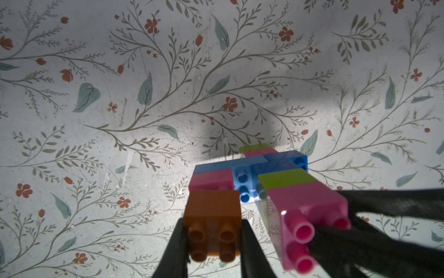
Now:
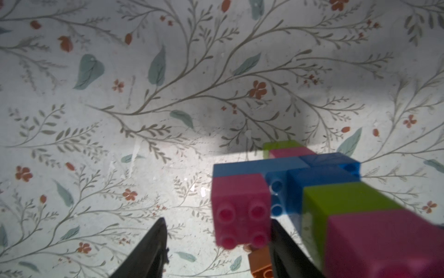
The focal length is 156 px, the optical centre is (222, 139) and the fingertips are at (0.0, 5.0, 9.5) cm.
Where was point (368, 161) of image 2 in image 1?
[327, 157]
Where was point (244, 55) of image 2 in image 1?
[216, 78]
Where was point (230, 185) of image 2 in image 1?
[204, 177]
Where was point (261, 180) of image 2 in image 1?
[228, 172]
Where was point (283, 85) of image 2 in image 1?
[250, 99]
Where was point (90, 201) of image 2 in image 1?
[87, 211]
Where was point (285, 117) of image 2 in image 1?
[254, 125]
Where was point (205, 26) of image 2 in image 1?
[183, 56]
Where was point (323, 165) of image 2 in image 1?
[278, 160]
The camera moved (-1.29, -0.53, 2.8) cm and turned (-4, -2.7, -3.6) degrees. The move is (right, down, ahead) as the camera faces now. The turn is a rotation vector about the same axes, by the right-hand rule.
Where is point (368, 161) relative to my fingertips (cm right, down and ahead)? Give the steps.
In image 1: (327, 157)
Lens distortion: small
Without the rotation = (327, 157) rotated by (4, 2.7, 3.6) degrees = (336, 153)
Parallax in x = 336 - 368 = -32 px
Pixels from centre = 336 - 222 = 114 px
Depth = (focal length * move right - pixels from centre * move ahead) / parallax = (156 * (-1.29) - 114 * 2.8) / (-32) = (-201.24 - 319.2) / (-32) = -520.44 / (-32) = 16.3 cm
Right of the camera ~ 15.4 cm
Down from the camera ~ 2.1 cm
From the fingertips = (right, down, depth) - fingertips = (15.4, 2.1, 16.3) - (0.0, 5.0, 9.5) = (15.4, -2.9, 6.8) cm
Between the fingers? no
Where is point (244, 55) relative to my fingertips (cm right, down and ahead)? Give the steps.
In image 1: (216, 78)
Lens distortion: small
Without the rotation = (216, 78) rotated by (4, 2.7, 3.6) degrees = (228, 65)
Parallax in x = 228 - 244 = -16 px
Pixels from centre = 228 - 222 = 6 px
Depth = (focal length * move right - pixels from centre * move ahead) / parallax = (156 * (-1.29) - 6 * 2.8) / (-16) = (-201.24 - 16.8) / (-16) = -218.04 / (-16) = 13.6 cm
Right of the camera ~ 1.9 cm
Down from the camera ~ -6.8 cm
From the fingertips = (right, down, depth) - fingertips = (1.9, -6.8, 13.6) - (0.0, 5.0, 9.5) = (1.9, -11.8, 4.1) cm
Between the fingers? no
